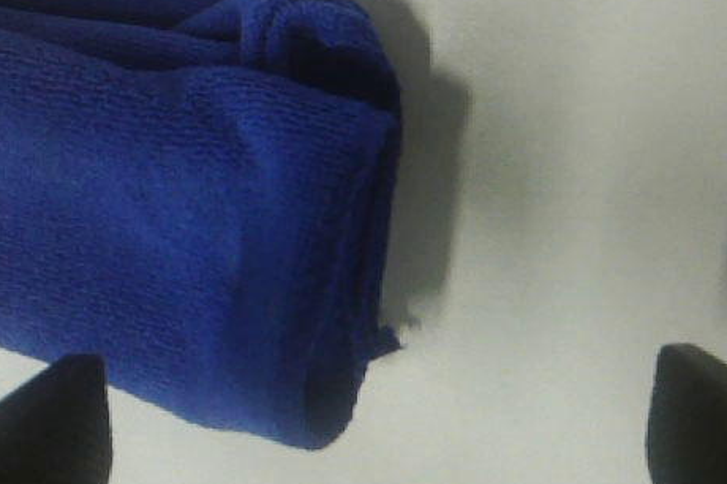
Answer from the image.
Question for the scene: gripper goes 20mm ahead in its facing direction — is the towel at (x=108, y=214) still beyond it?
Yep.

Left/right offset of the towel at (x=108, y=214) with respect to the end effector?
Left by 50mm.

